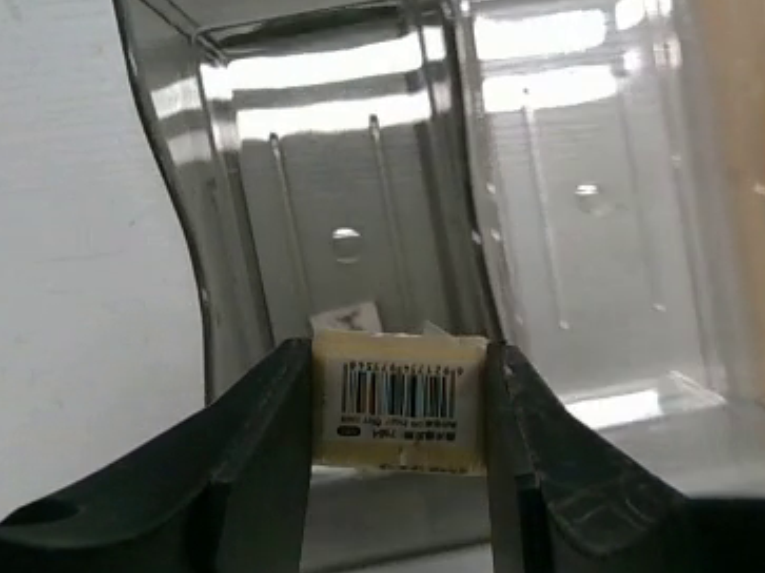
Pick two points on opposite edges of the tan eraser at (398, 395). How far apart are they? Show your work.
Actual size ~ 2.3 cm
Edge pixels: (396, 469), (401, 333)
Apparent size = sqrt((401 - 396)**2 + (469 - 333)**2) = 136 px
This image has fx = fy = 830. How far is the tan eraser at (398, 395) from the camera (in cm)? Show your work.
Depth = focal length * actual size / apparent size = 830 * 2.3 / 136 = 14.0 cm
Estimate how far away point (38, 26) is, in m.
0.257
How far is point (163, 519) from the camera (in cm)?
7.1
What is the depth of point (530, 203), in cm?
26.8
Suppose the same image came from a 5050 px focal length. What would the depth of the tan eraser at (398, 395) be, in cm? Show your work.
Depth = focal length * actual size / apparent size = 5050 * 2.3 / 136 = 85.4 cm
